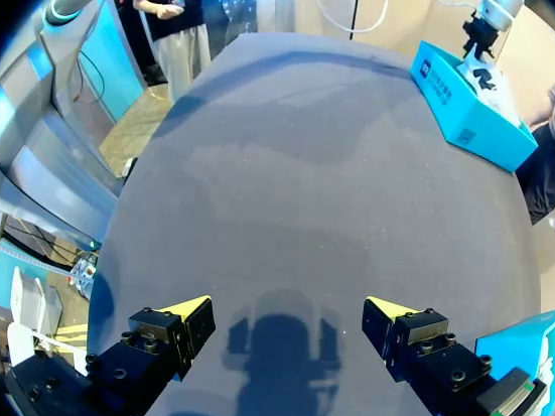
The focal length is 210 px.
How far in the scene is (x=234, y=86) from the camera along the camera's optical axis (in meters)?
0.444

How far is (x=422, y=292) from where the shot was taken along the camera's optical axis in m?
0.221

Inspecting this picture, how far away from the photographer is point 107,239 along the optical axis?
27.9 centimetres

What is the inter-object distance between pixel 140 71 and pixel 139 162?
2.474m

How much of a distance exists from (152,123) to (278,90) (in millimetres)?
1743

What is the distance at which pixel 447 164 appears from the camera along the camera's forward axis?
1.050 ft

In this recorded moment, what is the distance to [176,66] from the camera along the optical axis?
995 millimetres

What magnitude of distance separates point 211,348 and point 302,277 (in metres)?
0.146

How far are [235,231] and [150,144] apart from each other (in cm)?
28.1

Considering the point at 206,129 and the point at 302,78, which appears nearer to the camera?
the point at 206,129

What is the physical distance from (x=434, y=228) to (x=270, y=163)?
0.279 m

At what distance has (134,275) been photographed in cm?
25.1

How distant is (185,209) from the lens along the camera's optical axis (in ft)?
0.970

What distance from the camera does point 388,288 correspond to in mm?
230

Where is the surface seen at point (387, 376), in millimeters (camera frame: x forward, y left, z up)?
(175, -136, -209)

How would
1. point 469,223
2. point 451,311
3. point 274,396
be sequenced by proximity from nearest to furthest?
point 274,396 < point 451,311 < point 469,223

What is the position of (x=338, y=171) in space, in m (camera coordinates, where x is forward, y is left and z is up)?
(0.313, -0.094, 0.057)

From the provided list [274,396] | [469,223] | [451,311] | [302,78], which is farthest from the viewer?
[302,78]

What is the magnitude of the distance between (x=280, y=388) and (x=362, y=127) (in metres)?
0.437

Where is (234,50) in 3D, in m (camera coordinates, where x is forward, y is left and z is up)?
(0.572, 0.156, 0.543)

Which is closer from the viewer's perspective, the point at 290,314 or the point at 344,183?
the point at 290,314

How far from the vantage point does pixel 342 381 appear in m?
0.180

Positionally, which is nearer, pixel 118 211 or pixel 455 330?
pixel 455 330
